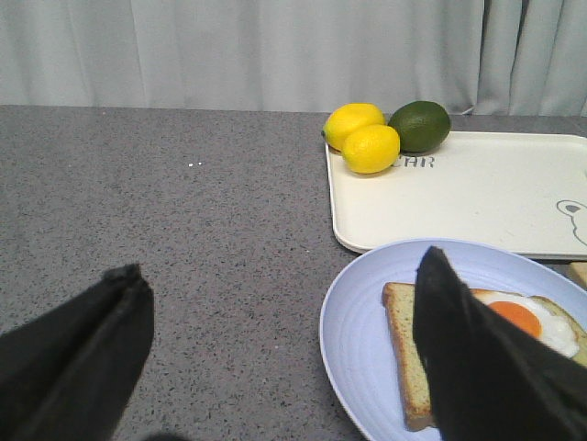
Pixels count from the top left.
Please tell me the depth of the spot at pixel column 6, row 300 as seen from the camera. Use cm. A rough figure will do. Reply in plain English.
Around 38 cm.
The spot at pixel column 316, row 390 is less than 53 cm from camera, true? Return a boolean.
true
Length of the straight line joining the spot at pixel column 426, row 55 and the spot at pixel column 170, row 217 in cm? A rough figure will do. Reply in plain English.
I get 46 cm.
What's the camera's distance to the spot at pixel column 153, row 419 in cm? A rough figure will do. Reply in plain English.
Its depth is about 30 cm.
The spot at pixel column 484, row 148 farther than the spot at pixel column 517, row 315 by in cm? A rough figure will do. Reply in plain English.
Close to 31 cm.
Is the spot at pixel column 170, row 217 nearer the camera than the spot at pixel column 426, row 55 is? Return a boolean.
true
